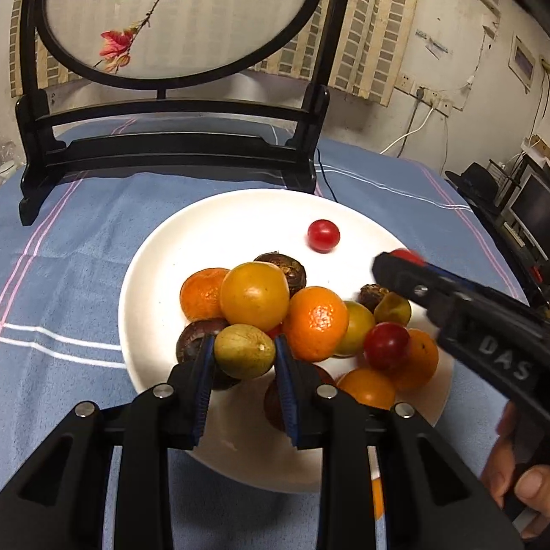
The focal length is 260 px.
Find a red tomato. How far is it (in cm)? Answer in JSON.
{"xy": [323, 235], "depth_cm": 22.7}
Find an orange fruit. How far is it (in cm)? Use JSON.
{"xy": [316, 321], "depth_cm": 12.8}
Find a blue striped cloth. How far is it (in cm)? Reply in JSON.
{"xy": [46, 306], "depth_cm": 16.5}
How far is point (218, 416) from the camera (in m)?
0.137
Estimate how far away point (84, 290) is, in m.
0.182
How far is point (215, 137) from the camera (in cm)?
26.7
